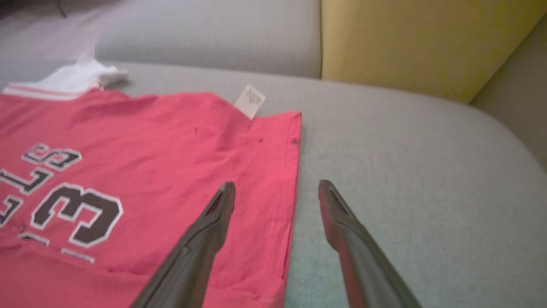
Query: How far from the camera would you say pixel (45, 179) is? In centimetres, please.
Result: The camera sees pixel (45, 179) at a depth of 19.1 cm.
